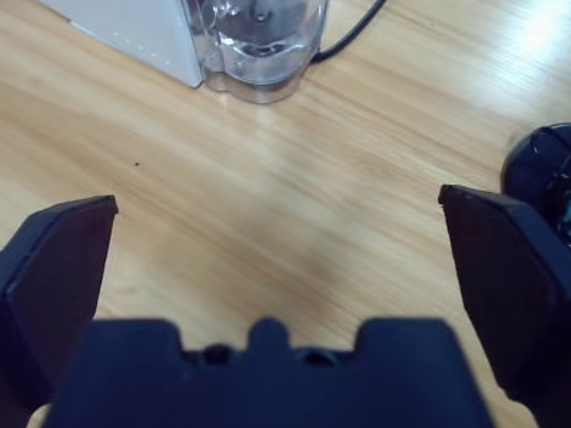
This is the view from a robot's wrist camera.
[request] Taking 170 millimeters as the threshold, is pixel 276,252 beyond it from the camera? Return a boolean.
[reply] True
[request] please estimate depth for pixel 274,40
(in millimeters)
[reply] 264 millimeters, roughly.
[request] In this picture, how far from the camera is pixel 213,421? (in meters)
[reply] 0.046 meters from the camera.
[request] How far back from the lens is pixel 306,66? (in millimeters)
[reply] It's about 321 millimeters away.
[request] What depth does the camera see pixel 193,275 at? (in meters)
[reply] 0.281 meters, roughly.
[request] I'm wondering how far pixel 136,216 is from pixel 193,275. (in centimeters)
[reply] I get 5.9 centimeters.
